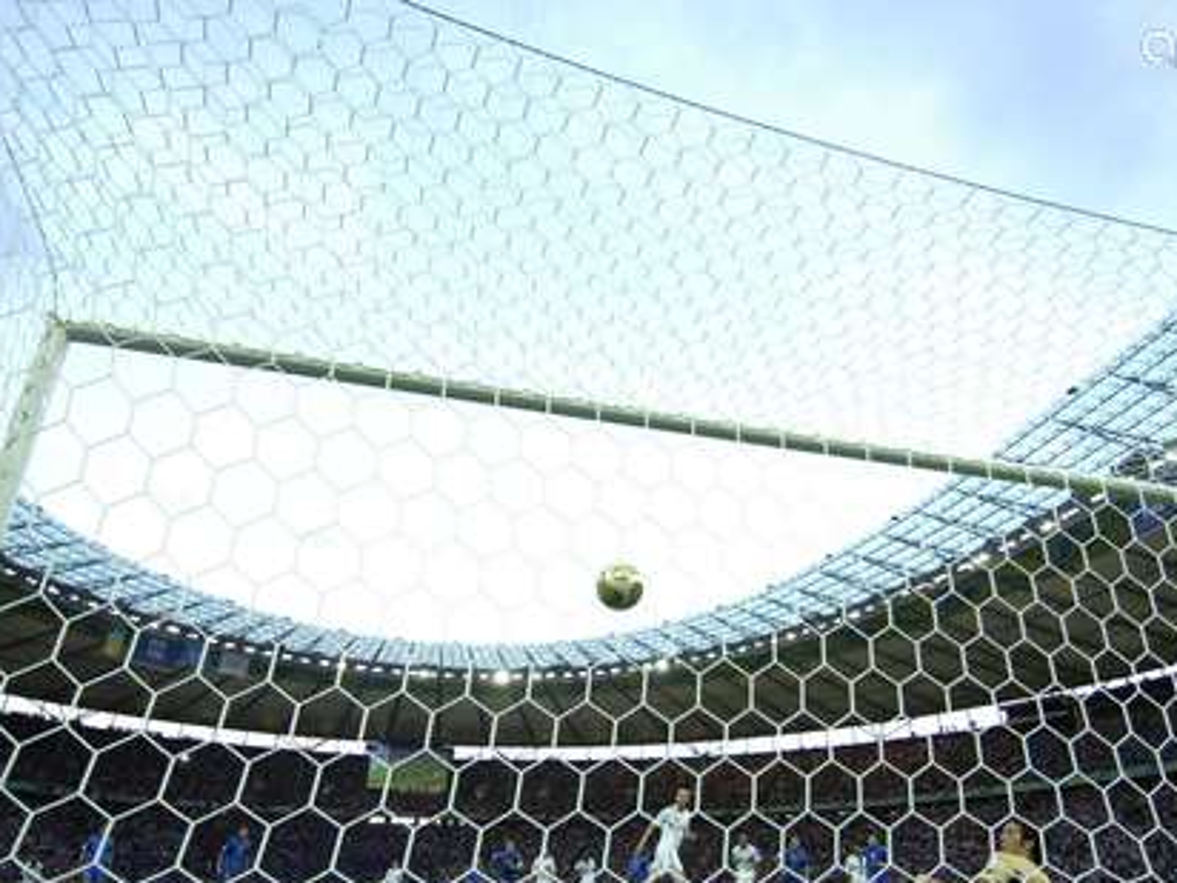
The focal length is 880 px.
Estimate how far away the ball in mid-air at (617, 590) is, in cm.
416.4
